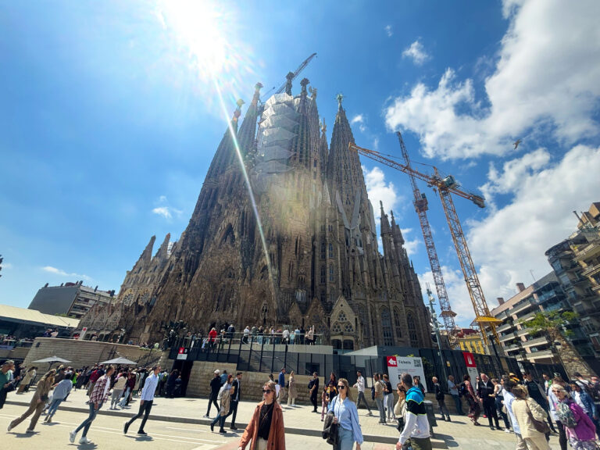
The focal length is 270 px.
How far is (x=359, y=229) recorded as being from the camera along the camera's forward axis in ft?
171

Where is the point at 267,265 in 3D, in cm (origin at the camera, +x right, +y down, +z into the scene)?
(-430, 533, 3531)

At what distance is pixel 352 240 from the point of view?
4847 cm

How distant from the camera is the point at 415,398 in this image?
4242 millimetres

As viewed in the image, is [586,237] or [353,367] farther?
[586,237]

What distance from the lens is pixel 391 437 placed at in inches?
275

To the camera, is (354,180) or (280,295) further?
(354,180)

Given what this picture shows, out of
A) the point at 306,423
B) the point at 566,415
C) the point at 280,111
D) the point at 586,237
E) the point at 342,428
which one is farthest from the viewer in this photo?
the point at 280,111

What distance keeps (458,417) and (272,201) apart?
118 ft

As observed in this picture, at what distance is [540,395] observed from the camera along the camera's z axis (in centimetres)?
852

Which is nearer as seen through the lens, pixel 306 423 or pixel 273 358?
pixel 306 423

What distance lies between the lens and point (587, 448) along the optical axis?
17.0 ft

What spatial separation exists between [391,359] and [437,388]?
2487mm

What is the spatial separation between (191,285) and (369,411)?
1291 inches

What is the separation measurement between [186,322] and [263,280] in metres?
11.3

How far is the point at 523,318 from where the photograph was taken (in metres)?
52.1

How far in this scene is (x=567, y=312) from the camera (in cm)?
3769

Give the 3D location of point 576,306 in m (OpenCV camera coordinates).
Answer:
(41.24, 12.16, 39.69)

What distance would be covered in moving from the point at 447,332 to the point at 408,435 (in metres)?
61.2

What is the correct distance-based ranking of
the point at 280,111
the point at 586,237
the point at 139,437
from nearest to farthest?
the point at 139,437
the point at 586,237
the point at 280,111

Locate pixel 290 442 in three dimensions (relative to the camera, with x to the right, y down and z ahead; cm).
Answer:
(-25, 554, 678)

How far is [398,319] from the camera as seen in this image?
38938 millimetres

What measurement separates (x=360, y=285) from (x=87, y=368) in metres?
31.5
